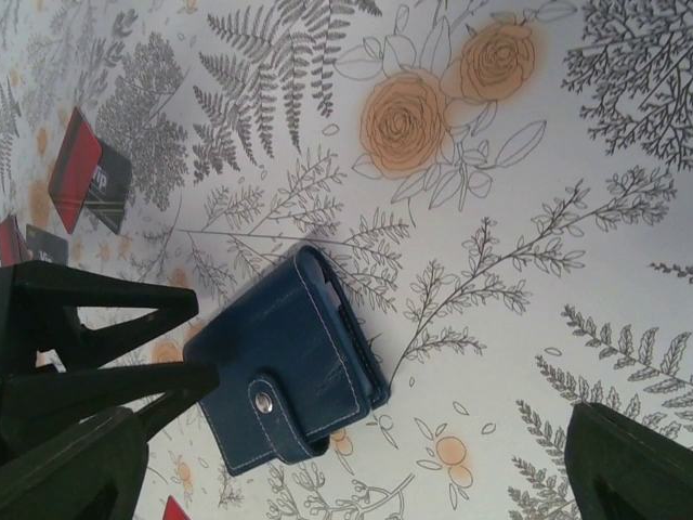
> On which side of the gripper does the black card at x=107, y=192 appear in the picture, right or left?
Left
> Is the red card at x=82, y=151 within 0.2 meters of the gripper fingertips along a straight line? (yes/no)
No
